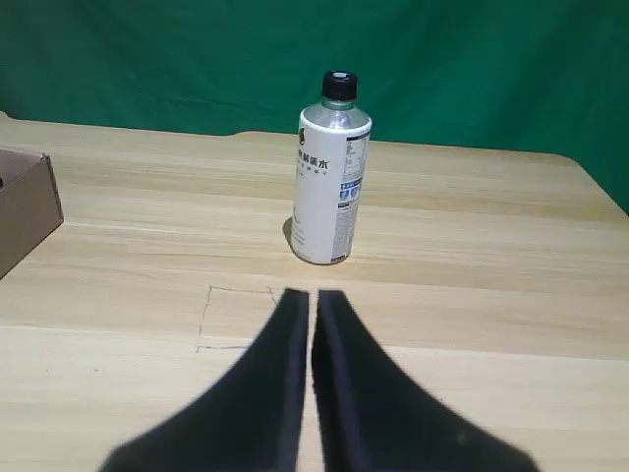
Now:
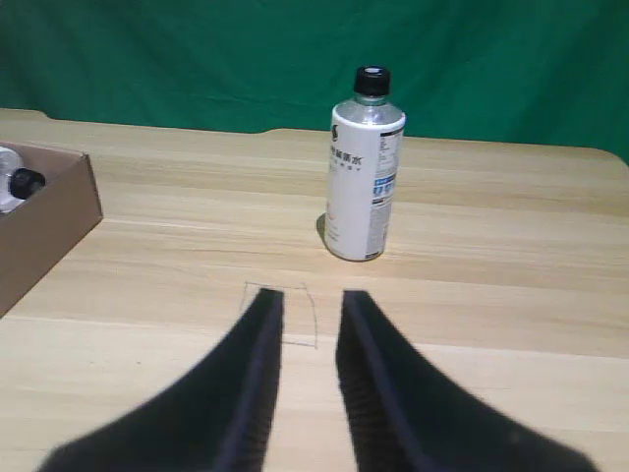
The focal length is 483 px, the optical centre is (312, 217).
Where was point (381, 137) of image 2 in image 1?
[348, 141]
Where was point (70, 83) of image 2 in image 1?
[32, 82]
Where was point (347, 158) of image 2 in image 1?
[314, 162]
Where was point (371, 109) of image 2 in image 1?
[338, 113]
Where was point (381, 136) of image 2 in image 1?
[348, 140]
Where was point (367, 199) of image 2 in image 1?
[333, 202]
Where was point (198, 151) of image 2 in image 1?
[164, 154]
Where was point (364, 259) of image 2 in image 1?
[329, 262]
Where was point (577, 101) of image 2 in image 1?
[539, 108]
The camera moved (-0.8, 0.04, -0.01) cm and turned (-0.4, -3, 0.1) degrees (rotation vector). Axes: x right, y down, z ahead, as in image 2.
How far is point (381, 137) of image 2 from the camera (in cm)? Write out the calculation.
Match in image 1: (348, 141)
Lens distortion: small
Without the rotation = (348, 141) rotated by (0.4, 3, -0.1) degrees = (373, 137)
Disparity in x = 373 − 381 = -8 px, too small to triangulate
Depth by eye ≈ 41.3 cm
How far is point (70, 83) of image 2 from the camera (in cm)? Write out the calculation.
Match in image 1: (32, 82)
Lens distortion: small
Without the rotation = (32, 82) rotated by (0.4, 3, -0.1) degrees = (64, 83)
Disparity in x = 64 − 70 = -6 px, too small to triangulate
Depth by eye ≈ 71.4 cm
